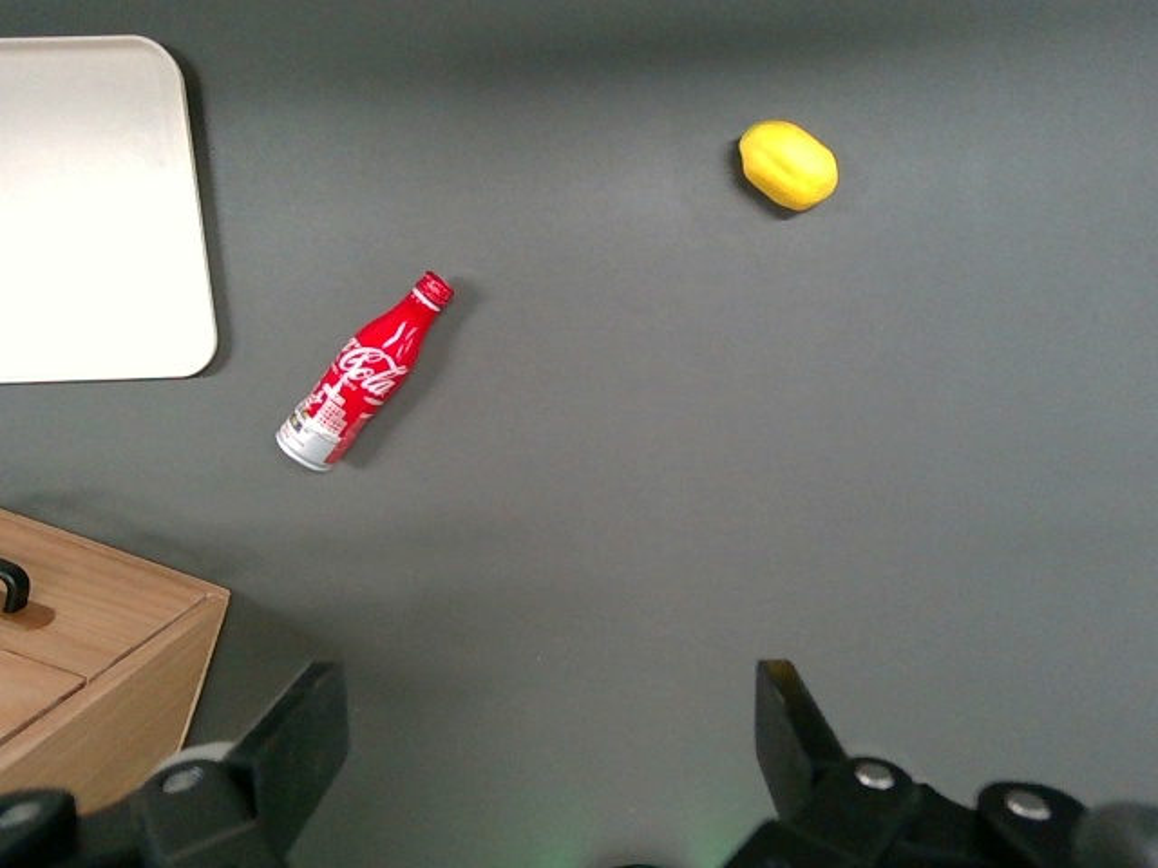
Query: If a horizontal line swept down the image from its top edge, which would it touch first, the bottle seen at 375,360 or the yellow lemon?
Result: the yellow lemon
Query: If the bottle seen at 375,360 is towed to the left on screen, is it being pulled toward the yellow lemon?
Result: no
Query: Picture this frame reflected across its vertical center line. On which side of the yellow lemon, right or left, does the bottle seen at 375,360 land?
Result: right
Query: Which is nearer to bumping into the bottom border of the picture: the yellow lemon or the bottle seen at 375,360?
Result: the bottle
